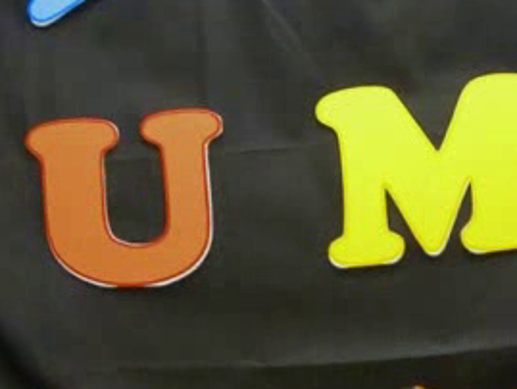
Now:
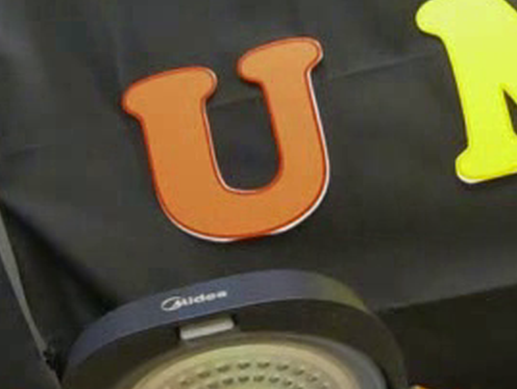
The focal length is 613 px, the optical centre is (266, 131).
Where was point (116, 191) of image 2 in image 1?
[8, 223]
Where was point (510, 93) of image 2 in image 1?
[390, 191]
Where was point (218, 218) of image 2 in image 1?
[100, 264]
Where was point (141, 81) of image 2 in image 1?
[47, 124]
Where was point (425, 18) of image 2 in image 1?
[324, 109]
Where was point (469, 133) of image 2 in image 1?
[346, 223]
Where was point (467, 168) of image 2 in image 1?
[339, 254]
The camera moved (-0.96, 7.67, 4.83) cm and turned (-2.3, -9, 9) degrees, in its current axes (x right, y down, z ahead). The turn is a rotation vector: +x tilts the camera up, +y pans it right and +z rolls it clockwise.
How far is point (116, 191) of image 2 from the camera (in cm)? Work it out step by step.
Match in image 1: (8, 223)
Lens distortion: too large to triangulate
Depth ≈ 90.3 cm
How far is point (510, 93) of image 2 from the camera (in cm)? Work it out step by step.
Match in image 1: (390, 191)
Lens distortion: too large to triangulate
Depth ≈ 74.5 cm
